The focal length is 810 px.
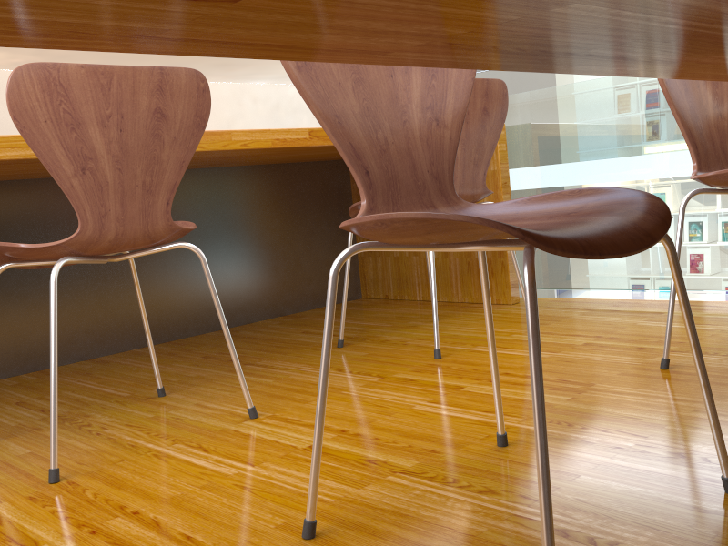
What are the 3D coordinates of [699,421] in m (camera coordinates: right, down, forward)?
(0.55, 0.24, 1.34)

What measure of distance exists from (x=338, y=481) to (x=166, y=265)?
5.15 feet

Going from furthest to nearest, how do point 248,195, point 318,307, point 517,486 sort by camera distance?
point 318,307 > point 248,195 > point 517,486

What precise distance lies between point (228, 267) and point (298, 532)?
1821 millimetres

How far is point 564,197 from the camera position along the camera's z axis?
3.71 feet

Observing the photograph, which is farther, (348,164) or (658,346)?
(658,346)

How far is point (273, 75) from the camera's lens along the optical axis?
12526 millimetres

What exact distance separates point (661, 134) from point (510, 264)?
24.5 inches

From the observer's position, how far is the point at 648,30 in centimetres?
78

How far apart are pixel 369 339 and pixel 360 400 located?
668 millimetres

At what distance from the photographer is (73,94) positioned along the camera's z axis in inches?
53.2

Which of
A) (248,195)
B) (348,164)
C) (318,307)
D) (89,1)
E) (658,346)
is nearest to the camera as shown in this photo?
(89,1)

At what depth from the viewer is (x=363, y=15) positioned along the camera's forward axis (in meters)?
0.58

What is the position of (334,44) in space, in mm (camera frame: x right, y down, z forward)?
(-25, -195, 683)

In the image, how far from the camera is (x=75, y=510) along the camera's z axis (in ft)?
3.94

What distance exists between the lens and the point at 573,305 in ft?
8.50

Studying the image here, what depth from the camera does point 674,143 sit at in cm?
241

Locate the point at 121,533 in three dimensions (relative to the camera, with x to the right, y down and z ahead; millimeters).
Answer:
(-329, 354, 1098)

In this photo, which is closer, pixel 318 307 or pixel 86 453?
pixel 86 453

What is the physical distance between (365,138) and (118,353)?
1699 millimetres

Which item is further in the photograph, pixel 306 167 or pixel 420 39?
pixel 306 167

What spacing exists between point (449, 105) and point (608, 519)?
599 millimetres

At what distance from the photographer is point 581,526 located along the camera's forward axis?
39.0 inches
